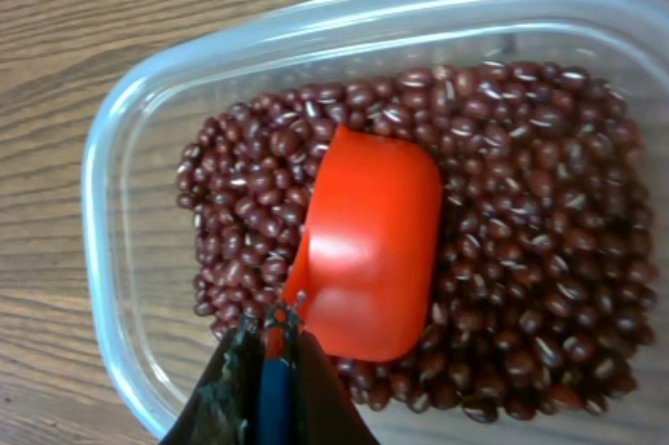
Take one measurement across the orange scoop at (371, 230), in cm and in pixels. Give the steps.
Physical size ≈ 5.8 cm
Opposite edges: (341, 353), (395, 139)
Size in the image = √((395 − 341)² + (353 − 139)²) = 221 px
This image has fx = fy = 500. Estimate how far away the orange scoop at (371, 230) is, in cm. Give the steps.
Depth = focal length × physical size / size in the image = 500 × 5.8 / 221 = 13.1 cm
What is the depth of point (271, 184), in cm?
15.3
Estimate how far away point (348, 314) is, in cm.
12.6
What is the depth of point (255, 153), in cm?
15.5
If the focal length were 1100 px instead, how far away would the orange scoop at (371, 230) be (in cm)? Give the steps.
Depth = focal length × physical size / size in the image = 1100 × 5.8 / 221 = 28.9 cm
